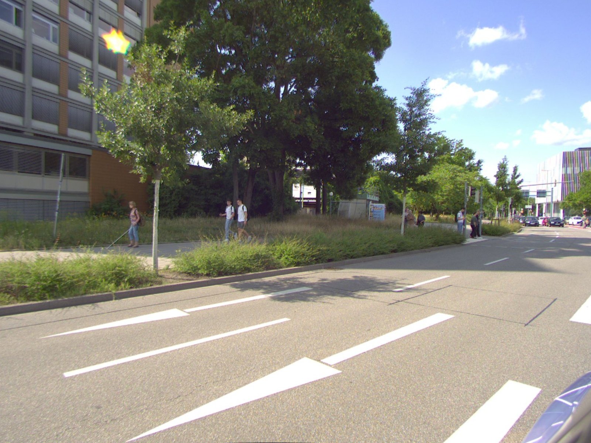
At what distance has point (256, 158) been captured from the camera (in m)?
18.9

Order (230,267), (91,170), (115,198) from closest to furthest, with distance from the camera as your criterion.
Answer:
(230,267), (91,170), (115,198)

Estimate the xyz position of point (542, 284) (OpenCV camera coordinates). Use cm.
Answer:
(543, 134, 845)

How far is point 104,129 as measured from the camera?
789cm

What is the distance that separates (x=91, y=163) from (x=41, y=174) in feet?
10.2

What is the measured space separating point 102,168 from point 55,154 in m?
2.74

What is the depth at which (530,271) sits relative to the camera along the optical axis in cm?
1040

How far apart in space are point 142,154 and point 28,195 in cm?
1651

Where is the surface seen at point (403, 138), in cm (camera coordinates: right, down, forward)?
(464, -343, 1613)

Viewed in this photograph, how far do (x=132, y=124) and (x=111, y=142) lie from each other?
145cm

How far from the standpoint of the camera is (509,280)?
9.01 meters

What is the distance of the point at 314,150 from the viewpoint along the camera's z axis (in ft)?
67.3

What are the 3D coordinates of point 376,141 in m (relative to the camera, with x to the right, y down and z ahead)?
(4.24, -4.02, 19.45)

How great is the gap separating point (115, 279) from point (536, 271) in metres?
10.5

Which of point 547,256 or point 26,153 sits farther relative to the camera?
point 26,153

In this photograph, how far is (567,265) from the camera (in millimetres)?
11686

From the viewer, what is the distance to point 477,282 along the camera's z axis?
341 inches

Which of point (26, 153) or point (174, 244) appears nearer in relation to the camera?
point (174, 244)

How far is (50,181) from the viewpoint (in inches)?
813

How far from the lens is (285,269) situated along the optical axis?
31.7ft

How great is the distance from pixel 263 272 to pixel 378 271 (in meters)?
3.16

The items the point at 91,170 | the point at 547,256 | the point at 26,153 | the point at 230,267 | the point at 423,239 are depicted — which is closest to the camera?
the point at 230,267

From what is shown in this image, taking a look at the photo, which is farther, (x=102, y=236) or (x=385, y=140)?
(x=385, y=140)
